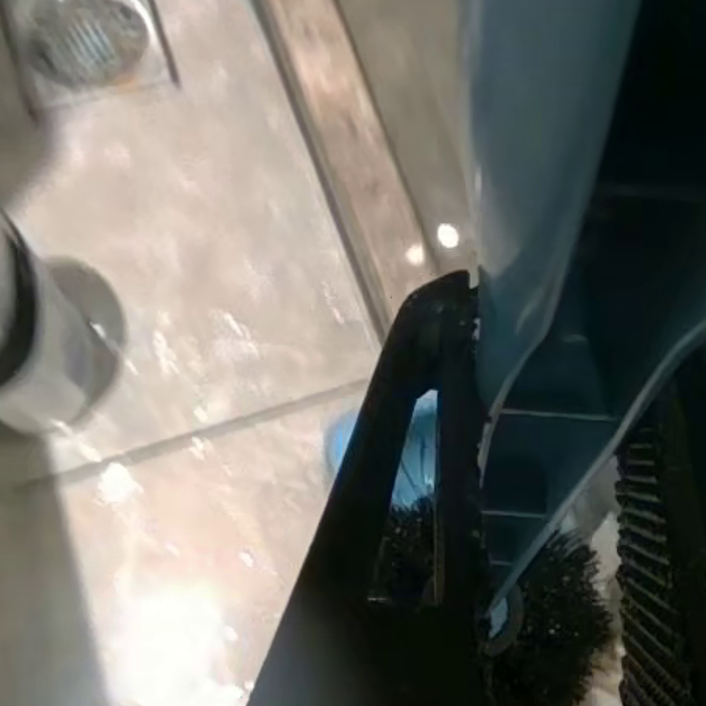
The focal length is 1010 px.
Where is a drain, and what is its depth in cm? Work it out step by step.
Pixel: (91, 27)
Endpoints: (25, 46), (151, 37)
Size in pixels = √((151 - 25)² + (46 - 37)²) = 126 px
Real size ≈ 7.5 cm
Depth = focal length × real size / size in pixels = 1010 × 7.5 / 126 = 60.1 cm
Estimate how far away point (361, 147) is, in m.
0.58
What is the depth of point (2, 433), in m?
0.55
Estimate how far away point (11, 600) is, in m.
0.53
